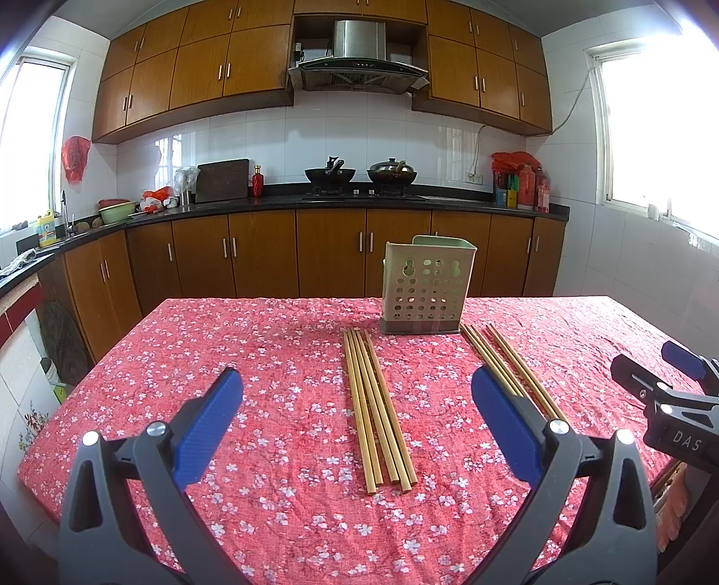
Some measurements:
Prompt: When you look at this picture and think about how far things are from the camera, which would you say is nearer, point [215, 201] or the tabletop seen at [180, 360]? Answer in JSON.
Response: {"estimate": "tabletop seen at [180, 360]"}

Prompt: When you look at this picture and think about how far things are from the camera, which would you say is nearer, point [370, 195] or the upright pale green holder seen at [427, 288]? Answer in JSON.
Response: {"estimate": "upright pale green holder seen at [427, 288]"}

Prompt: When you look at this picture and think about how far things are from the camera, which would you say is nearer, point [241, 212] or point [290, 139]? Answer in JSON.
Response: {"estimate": "point [241, 212]"}

